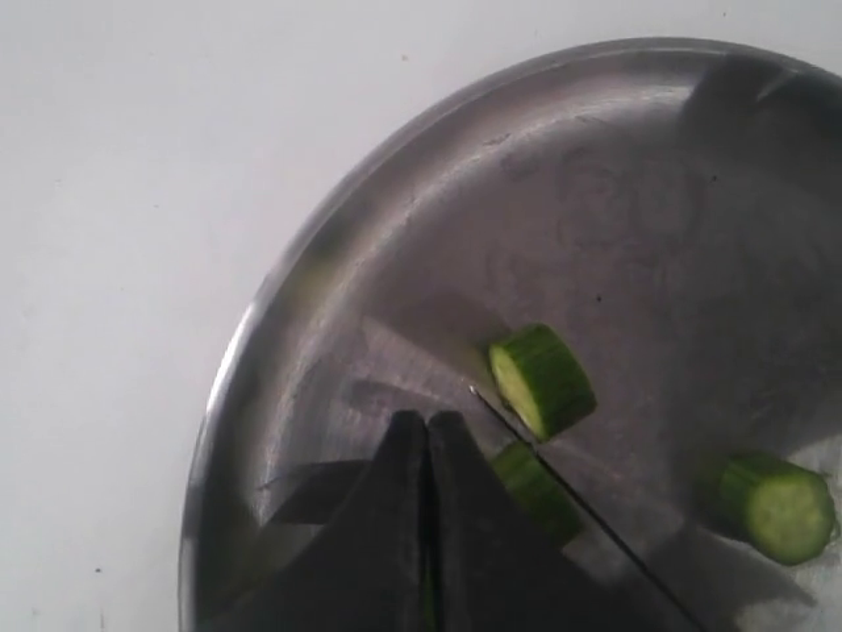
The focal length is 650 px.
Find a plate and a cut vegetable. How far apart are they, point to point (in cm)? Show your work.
Plate: pixel (636, 196), depth ≈ 19.5 cm
Cut vegetable: pixel (542, 381), depth ≈ 15.9 cm
Offset in the image plane ≈ 6.1 cm
Depth offset = 19.5 − 15.9 = 3.6 cm
Distance = √(offset in the image plane² + depth offset²) = √(6.1² + 3.6²) = 7.1 cm
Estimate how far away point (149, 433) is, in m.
0.16
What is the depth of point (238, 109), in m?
0.18
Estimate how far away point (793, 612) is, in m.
0.19
